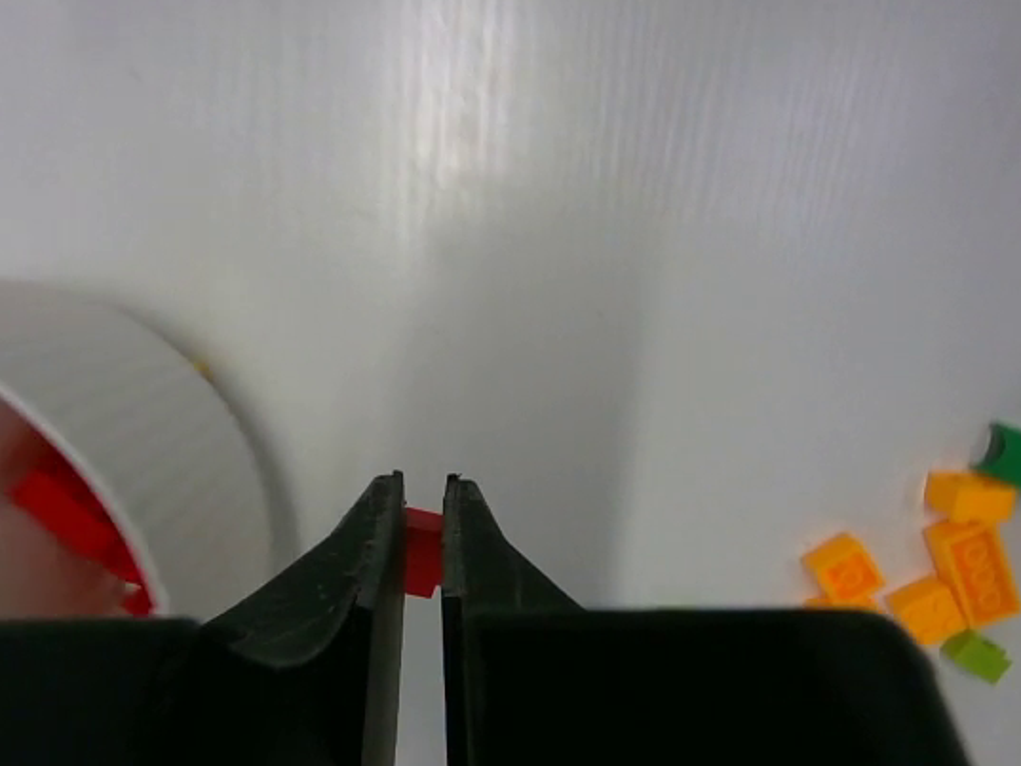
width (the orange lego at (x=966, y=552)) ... 18 millimetres
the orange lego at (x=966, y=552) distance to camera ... 218 millimetres
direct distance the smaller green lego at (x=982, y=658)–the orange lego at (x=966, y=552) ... 39 millimetres
